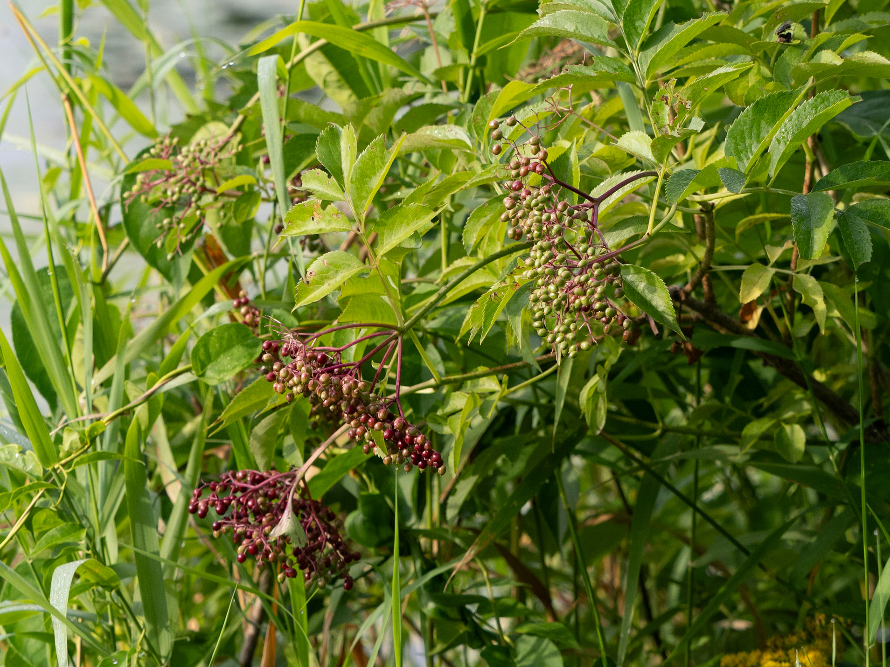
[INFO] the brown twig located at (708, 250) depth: 73.6 centimetres
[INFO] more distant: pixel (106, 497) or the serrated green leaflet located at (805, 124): pixel (106, 497)
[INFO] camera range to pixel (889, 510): 91.9 centimetres
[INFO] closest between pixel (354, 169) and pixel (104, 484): pixel (354, 169)
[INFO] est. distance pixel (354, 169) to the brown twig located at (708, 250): 25.8 centimetres
